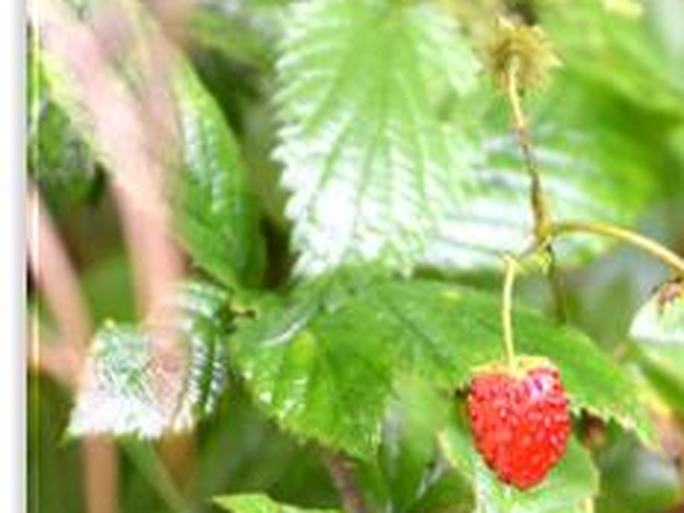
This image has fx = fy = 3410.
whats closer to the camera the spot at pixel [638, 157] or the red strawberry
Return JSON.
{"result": "red strawberry"}

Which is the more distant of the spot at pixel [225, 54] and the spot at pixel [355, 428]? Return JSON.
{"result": "spot at pixel [225, 54]"}

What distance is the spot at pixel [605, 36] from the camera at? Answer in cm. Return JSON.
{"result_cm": 46.8}

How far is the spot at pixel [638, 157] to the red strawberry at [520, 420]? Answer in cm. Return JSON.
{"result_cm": 8.5}

